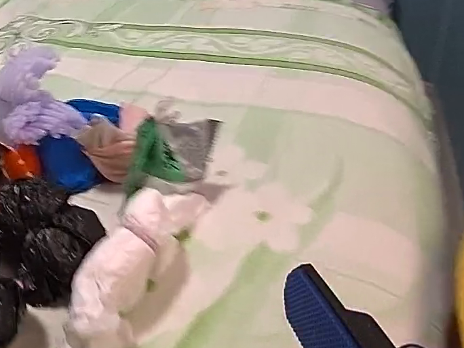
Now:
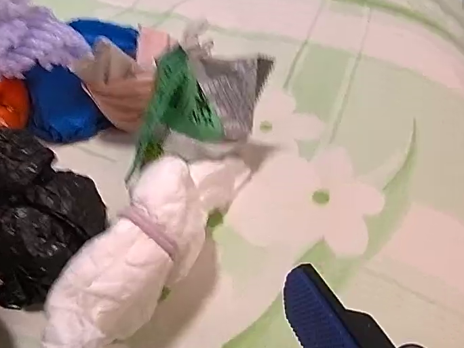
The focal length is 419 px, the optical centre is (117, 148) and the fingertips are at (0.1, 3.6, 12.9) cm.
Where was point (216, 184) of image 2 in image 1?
[183, 210]
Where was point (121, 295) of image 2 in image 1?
[122, 272]
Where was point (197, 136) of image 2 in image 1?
[167, 179]
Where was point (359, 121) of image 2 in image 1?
[294, 160]
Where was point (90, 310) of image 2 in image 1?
[102, 284]
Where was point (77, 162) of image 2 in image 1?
[82, 203]
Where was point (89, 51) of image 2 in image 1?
[86, 123]
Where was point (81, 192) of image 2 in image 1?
[88, 219]
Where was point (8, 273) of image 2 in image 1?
[40, 277]
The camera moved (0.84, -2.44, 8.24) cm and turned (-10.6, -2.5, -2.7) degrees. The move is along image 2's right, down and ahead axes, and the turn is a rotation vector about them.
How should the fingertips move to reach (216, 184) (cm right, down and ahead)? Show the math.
In image 1: (183, 210)
Lens distortion: small
Without the rotation = (183, 210) rotated by (10.6, 2.5, 2.7) degrees = (200, 136)
Disparity in y = 136 - 184 = -48 px
Pixels from centre = 136 - 148 = -12 px
Depth = (focal length * move down - pixels from centre * move ahead) / disparity = (419 * (-2.44) - (-12) * 8.24) / (-48) = (-1022.36 - (-98.88)) / (-48) = -923.48 / (-48) = 19.2 cm
Right of the camera = (x - centre x) * depth / focal length = (216 - 117) * 19.2 / 419 = 4.5 cm
Down from the camera = (y - centre y) * depth / focal length = (184 - 148) * 19.2 / 419 = 1.6 cm
From the fingertips = (right, down, depth) - fingertips = (4.5, 1.6, 19.2) - (0.1, 3.6, 12.9) = (4.4, -2.0, 6.3) cm
Between the fingers? no
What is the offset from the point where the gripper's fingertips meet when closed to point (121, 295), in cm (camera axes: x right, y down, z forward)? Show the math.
In image 1: (122, 272)
Lens distortion: small
Without the rotation = (122, 272) rotated by (10.6, 2.5, 2.7) degrees = (136, 192)
Disparity in y = 192 - 295 = -103 px
Pixels from centre = 192 - 148 = 44 px
Depth = (focal length * move down - pixels from centre * move ahead) / disparity = (419 * (-2.44) - 44 * 8.24) / (-103) = (-1022.36 - 362.56) / (-103) = -1384.92 / (-103) = 13.4 cm
Right of the camera: about 0.1 cm
Down from the camera: about 4.9 cm
From the fingertips = (right, down, depth) - fingertips = (0.1, 4.9, 13.4) - (0.1, 3.6, 12.9) = (0.0, 1.3, 0.5) cm
Between the fingers? maybe
